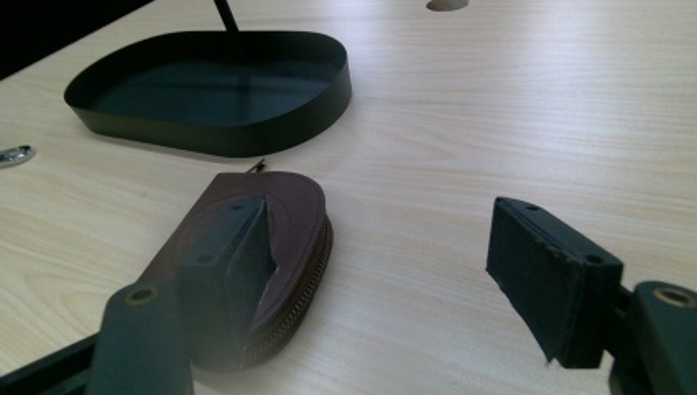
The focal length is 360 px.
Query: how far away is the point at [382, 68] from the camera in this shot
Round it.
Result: 34 centimeters
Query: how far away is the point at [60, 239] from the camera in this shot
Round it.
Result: 24 centimeters
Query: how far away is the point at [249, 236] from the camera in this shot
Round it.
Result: 8 centimeters
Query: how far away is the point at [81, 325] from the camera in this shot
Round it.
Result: 19 centimeters
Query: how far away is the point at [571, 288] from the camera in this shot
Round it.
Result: 7 centimeters
